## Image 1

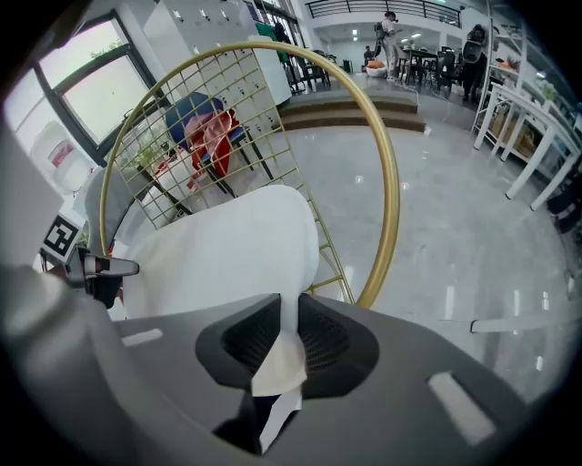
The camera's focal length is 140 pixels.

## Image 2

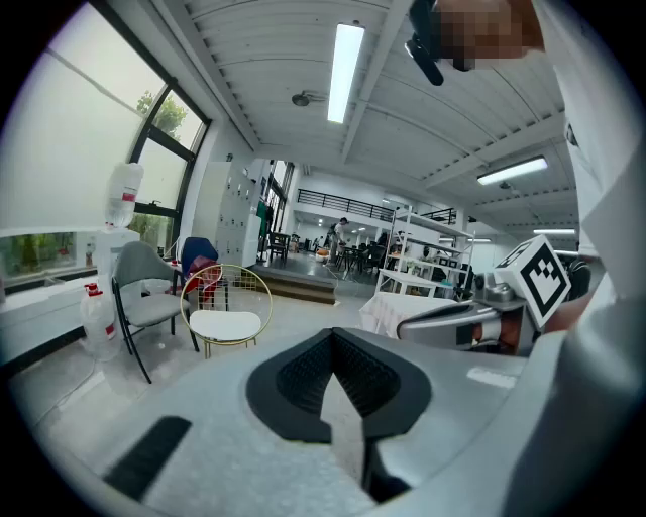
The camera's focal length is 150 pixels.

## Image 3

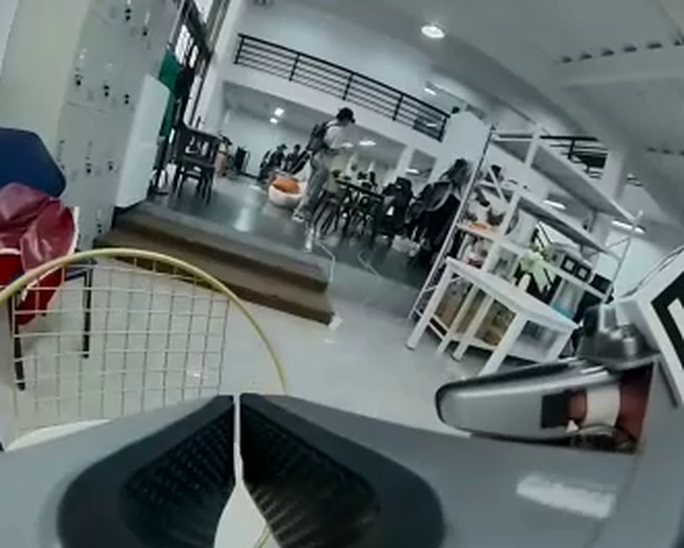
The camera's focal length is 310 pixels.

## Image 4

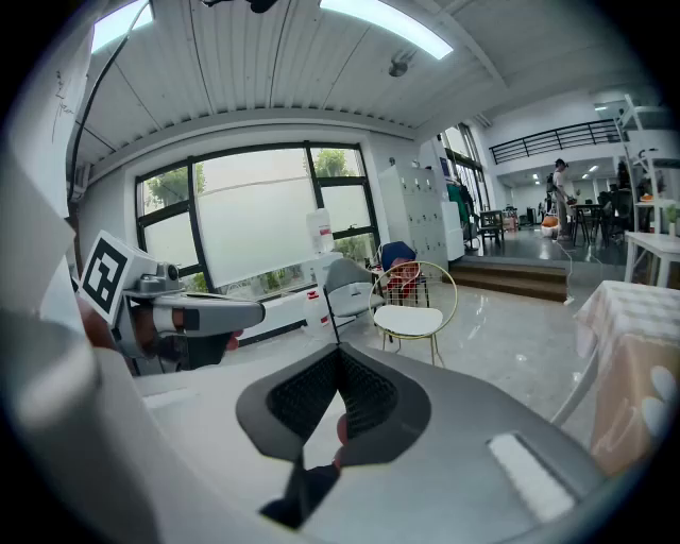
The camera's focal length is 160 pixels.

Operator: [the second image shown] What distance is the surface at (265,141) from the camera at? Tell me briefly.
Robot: 257.7 centimeters, roughly.
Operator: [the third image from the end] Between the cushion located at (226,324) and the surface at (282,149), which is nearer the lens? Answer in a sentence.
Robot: It looks like the cushion located at (226,324) is nearer.
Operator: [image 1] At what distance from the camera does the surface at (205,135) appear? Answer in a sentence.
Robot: I'd say 64.9 centimeters.
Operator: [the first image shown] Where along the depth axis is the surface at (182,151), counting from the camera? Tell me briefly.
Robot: Roughly 91.5 centimeters from the viewpoint.
